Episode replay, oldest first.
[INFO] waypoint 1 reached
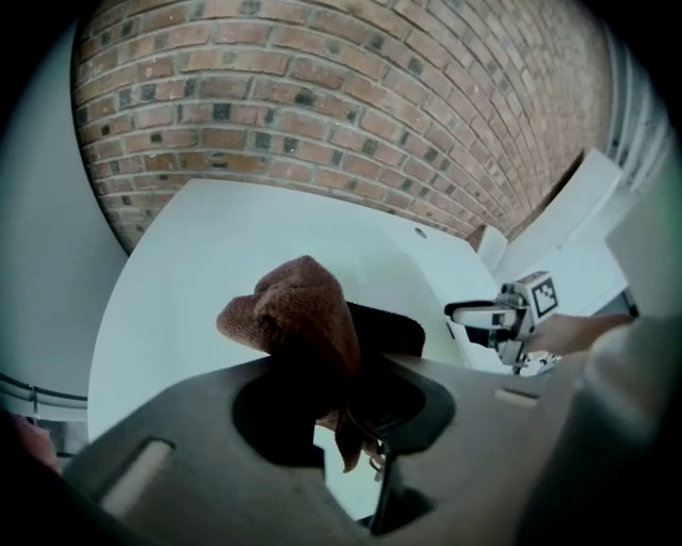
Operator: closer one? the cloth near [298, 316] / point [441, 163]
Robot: The cloth near [298, 316]
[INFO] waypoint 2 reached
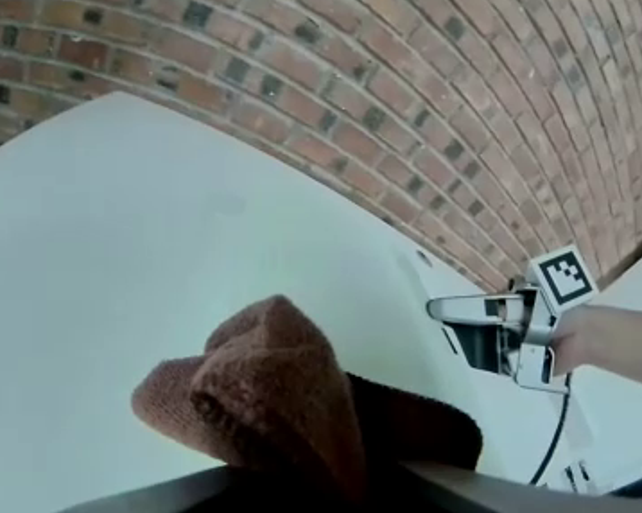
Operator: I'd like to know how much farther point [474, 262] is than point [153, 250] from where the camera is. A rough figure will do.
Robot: 589 millimeters
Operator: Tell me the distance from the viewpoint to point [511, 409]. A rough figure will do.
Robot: 396 millimeters
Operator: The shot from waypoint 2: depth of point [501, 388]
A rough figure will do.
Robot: 429 millimeters
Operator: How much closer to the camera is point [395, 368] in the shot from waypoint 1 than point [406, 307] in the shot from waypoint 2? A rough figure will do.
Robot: 351 millimeters
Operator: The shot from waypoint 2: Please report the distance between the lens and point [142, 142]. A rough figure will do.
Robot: 343 millimeters
